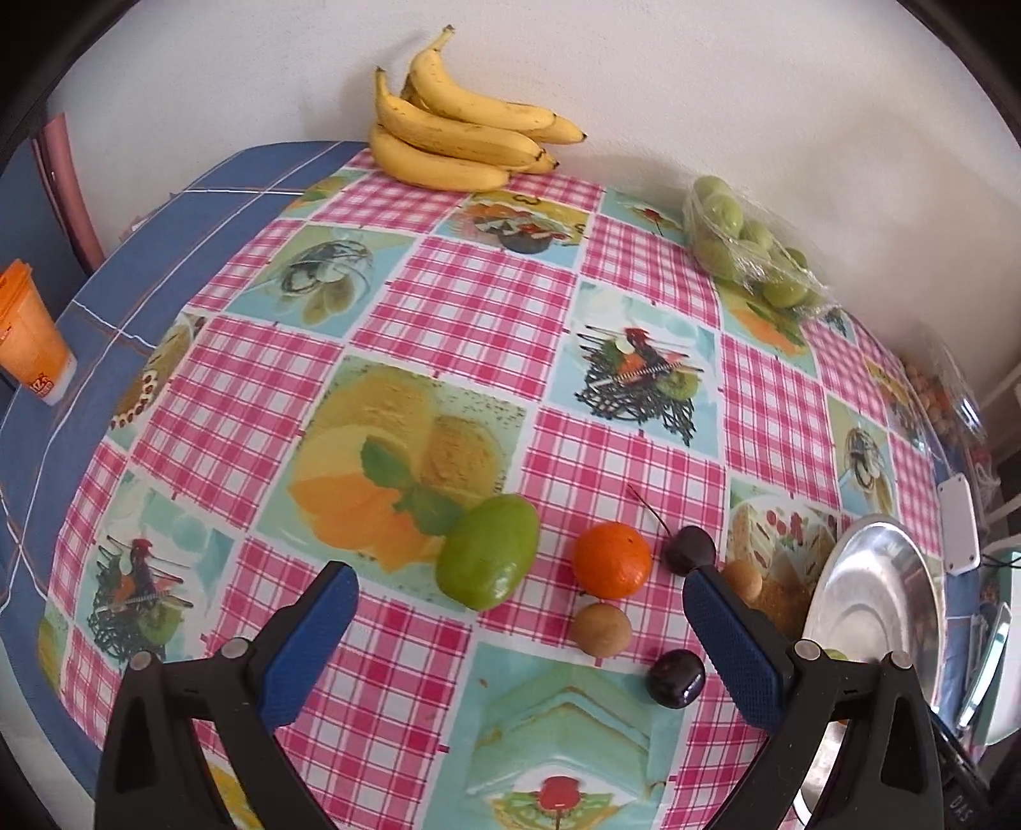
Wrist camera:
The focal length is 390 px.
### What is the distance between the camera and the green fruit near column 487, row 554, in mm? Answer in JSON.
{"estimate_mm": 150}

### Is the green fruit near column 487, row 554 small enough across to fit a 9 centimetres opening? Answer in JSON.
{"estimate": true}

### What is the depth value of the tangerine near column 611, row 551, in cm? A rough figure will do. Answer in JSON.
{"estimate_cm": 16}

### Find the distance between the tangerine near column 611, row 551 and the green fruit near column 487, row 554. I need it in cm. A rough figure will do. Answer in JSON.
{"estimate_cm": 5}

